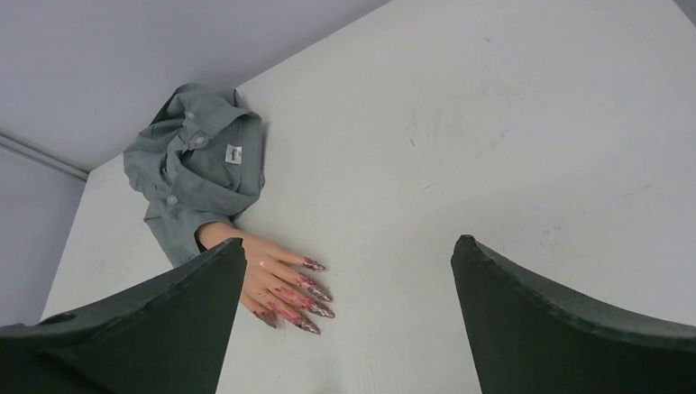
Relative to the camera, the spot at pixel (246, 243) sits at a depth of 0.487 m.
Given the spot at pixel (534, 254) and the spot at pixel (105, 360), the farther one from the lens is the spot at pixel (534, 254).
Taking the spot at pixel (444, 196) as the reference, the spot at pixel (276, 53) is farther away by 0.282 m.
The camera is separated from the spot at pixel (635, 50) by 0.384 m.
